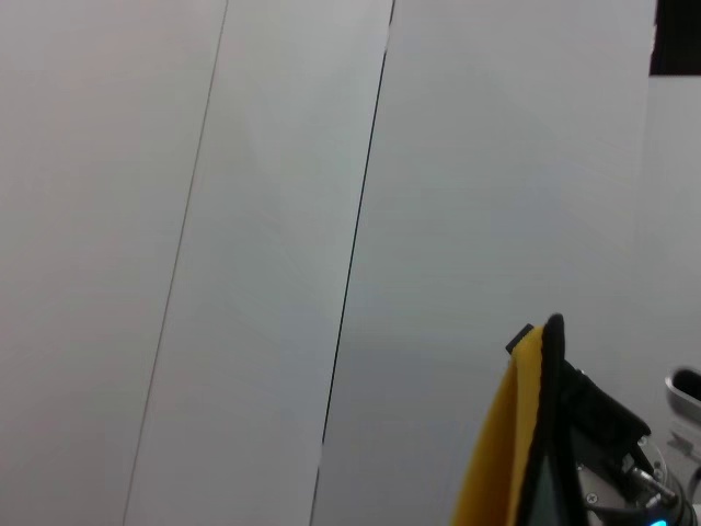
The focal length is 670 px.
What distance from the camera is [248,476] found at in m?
0.791

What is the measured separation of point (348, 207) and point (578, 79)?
378 mm

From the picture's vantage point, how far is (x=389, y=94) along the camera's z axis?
1021 millimetres

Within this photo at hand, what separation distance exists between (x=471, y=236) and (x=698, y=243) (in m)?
0.698

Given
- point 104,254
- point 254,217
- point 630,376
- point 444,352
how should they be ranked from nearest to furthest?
point 104,254 < point 254,217 < point 444,352 < point 630,376

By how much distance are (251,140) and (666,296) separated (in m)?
1.018

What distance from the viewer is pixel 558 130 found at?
0.959 metres

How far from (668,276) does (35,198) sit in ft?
4.155

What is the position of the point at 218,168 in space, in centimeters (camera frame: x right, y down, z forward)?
(-13.0, -10.3, 69.9)

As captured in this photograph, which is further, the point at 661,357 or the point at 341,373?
the point at 661,357

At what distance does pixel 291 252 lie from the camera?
2.766 feet

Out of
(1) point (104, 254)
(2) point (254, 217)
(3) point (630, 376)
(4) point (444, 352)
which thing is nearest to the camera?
(1) point (104, 254)

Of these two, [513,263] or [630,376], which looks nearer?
[513,263]

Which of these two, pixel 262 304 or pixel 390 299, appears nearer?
pixel 262 304

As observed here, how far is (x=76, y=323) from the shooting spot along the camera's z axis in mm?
548

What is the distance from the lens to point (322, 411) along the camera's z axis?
94.1 cm

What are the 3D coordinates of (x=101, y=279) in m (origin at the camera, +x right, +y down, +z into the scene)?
(-0.205, 0.012, 0.568)

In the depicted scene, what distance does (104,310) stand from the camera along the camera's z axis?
0.575 meters

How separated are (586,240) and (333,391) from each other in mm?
410

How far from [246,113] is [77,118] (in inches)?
9.26

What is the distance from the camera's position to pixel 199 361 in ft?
2.280

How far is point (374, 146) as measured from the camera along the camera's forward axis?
101.0cm

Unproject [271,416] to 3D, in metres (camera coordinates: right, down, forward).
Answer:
(-0.089, 0.187, 0.827)
